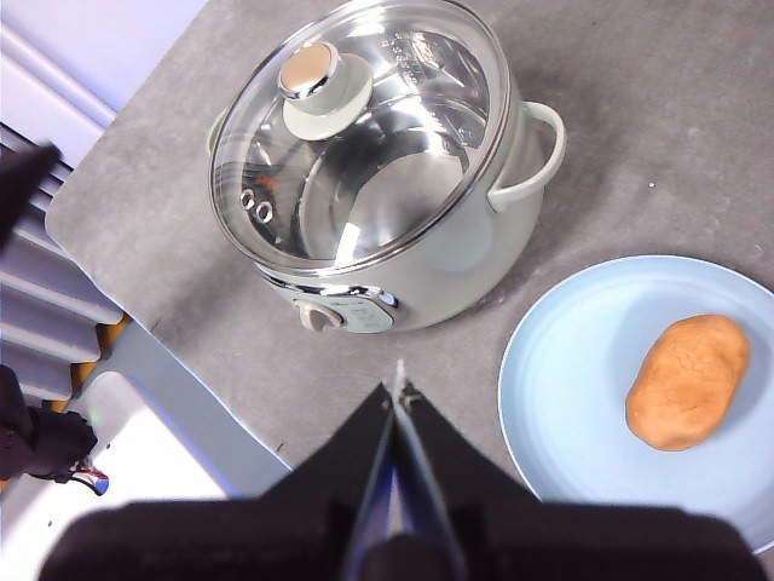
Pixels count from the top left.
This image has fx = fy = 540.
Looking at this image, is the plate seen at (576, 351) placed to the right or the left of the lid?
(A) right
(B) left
(A)
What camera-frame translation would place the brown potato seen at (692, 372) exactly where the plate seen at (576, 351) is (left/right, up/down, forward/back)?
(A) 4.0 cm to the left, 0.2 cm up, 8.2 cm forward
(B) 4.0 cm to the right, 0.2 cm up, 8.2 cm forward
(A)
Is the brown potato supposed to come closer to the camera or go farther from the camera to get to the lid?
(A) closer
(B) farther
(B)
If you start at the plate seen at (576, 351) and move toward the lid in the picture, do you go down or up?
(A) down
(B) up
(B)
